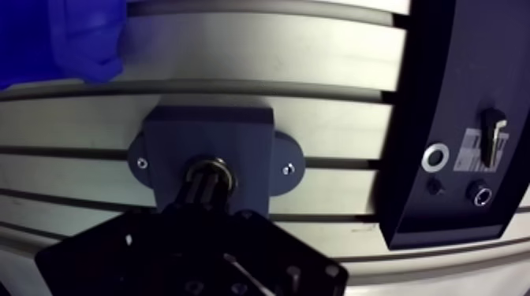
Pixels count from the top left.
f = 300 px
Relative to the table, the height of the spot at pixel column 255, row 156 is 0.023 m.
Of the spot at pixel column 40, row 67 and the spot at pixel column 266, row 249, the spot at pixel column 40, row 67 is lower.
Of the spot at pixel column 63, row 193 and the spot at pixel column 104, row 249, the spot at pixel column 63, row 193 is lower.
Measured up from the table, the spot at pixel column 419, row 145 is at 0.027 m.
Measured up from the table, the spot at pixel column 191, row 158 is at 0.023 m.
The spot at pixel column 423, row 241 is 0.029 m above the table.
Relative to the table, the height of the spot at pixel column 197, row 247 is 0.100 m.
